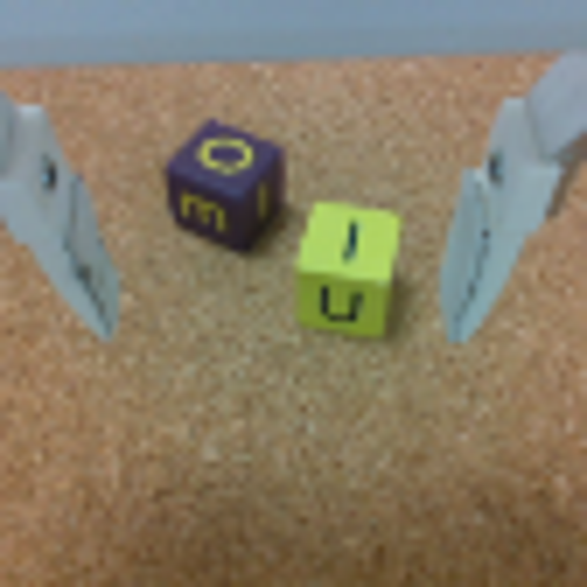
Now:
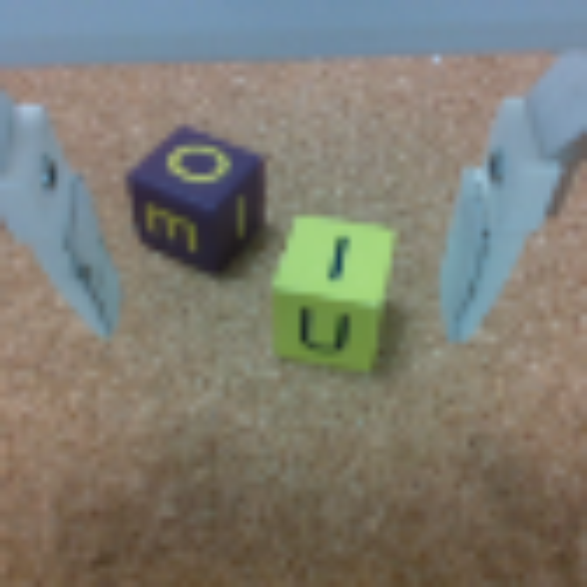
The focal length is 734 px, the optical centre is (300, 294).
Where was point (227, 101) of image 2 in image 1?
[248, 90]
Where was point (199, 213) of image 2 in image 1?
[227, 199]
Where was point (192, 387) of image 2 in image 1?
[225, 353]
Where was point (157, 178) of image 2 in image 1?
[189, 168]
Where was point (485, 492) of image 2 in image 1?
[479, 441]
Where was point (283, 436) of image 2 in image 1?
[304, 394]
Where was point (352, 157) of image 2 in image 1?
[364, 142]
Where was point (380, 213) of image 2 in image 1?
[390, 194]
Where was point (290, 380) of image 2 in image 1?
[310, 346]
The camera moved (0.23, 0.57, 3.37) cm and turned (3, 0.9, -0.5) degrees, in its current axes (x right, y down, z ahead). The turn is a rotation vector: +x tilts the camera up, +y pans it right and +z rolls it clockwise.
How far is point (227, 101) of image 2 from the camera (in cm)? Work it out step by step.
Match in image 1: (248, 90)
Lens distortion: small
Corrected for the turn = (248, 90) rotated by (-3, -0.9, 0.5) degrees = (239, 130)
Shift in y = 130 - 101 = 29 px
Pixels from centre = 130 - 294 = -164 px
Depth = (focal length × move down - pixels from centre × move ahead) / shift = (734 × 0.57 - (-164) × 3.37) / 29 = (418.38 - (-552.68)) / 29 = 971.06 / 29 = 33.5 cm
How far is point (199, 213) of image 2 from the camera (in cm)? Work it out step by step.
Match in image 1: (227, 199)
Lens distortion: small
Corrected for the turn = (227, 199) rotated by (-3, -0.9, 0.5) degrees = (216, 237)
Shift in y = 237 - 213 = 24 px
Pixels from centre = 237 - 294 = -57 px
Depth = (focal length × move down - pixels from centre × move ahead) / shift = (734 × 0.57 - (-57) × 3.37) / 24 = (418.38 - (-192.09)) / 24 = 610.47 / 24 = 25.4 cm
